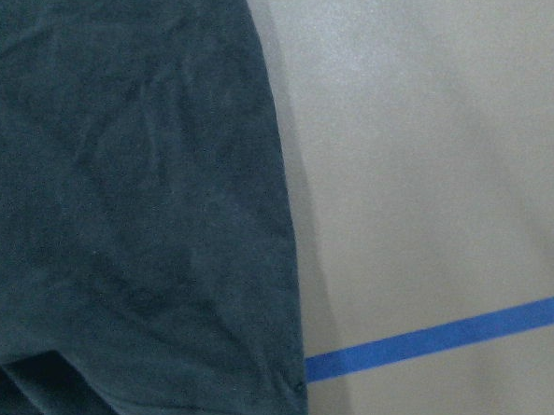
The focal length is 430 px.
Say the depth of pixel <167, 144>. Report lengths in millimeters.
Roughly 196mm

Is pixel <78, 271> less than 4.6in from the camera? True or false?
False

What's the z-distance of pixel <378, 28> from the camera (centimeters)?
Roughly 19.7cm

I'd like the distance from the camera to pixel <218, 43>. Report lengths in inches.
Roughly 7.8in

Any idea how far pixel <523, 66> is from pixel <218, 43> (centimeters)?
Roughly 13.5cm

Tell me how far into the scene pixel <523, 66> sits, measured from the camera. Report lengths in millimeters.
Roughly 187mm

